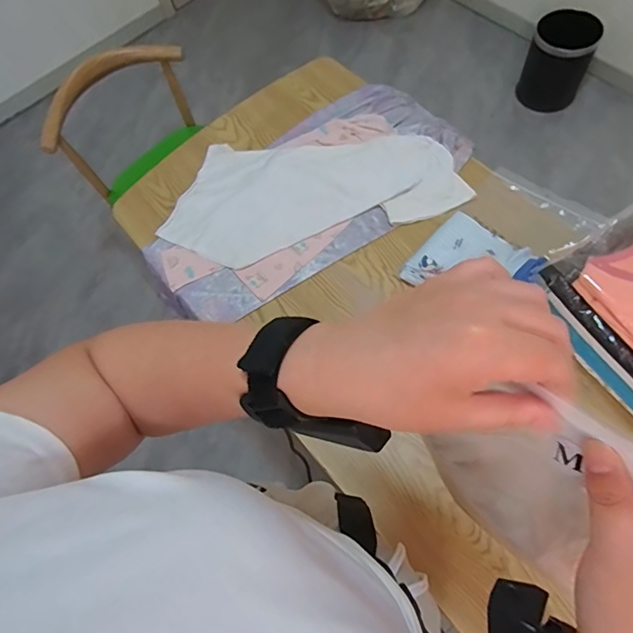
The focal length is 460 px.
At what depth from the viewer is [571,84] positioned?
181.4cm

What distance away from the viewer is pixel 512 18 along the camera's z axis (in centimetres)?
226.6

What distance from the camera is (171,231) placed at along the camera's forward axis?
89.6cm

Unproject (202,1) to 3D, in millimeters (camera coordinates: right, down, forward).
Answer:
(-597, -1645, 2430)

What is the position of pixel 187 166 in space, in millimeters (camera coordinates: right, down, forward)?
(-275, -319, 985)

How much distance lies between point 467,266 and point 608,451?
4.50 inches

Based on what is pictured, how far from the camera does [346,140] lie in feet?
3.087

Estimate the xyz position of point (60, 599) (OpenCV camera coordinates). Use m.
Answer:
(-0.100, 0.110, 0.179)

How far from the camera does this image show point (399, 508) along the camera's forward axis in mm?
676

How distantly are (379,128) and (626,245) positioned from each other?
1.670 feet

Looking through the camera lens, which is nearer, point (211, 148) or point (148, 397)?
point (148, 397)

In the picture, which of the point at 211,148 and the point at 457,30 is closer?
the point at 211,148

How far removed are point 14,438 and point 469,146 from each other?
0.918 m

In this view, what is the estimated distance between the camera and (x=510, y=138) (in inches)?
74.41

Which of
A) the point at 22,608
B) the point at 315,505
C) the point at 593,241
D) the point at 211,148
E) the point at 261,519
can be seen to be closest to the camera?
the point at 22,608

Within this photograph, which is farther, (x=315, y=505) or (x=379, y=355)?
(x=315, y=505)

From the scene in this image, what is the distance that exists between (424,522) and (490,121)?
1.769 metres

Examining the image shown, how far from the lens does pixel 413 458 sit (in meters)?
0.696

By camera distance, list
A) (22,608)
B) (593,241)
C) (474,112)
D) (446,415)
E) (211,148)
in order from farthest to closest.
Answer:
(474,112)
(211,148)
(593,241)
(446,415)
(22,608)

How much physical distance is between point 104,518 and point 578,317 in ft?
2.104

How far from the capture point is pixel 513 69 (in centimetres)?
208.2

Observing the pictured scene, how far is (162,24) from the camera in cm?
241.8

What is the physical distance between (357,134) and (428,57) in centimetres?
154.9
